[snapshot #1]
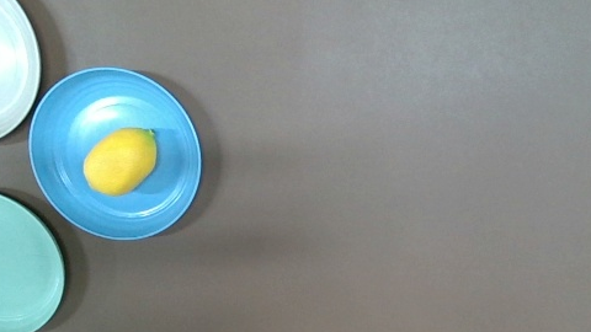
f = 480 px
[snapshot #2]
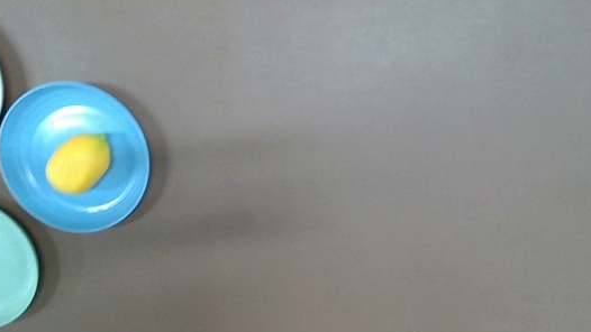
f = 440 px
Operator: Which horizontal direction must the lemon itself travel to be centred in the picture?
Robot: right
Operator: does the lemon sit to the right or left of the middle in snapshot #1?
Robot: left
